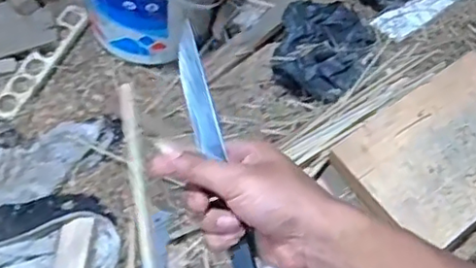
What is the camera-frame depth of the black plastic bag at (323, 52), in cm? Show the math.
Edges: (273, 52), (370, 52)
Real span across the view ≈ 20.2 cm
Apparent span = 370 − 273 = 97 px
Focal length ≈ 580 px
Distance from the camera = focal length × real span / apparent span = 580 × 20.2 / 97 = 120.8 cm
